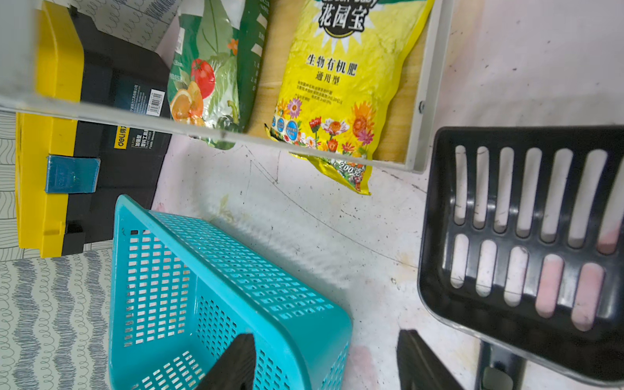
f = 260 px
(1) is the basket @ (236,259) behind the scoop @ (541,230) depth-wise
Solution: yes
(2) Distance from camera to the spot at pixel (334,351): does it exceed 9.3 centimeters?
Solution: yes
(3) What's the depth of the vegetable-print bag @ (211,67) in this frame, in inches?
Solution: around 9.0 inches
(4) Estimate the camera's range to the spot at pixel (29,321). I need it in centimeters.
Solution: around 58.1 centimeters
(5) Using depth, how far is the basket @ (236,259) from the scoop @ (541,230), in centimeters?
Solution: around 25.1 centimeters
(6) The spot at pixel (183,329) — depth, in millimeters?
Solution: around 410 millimeters
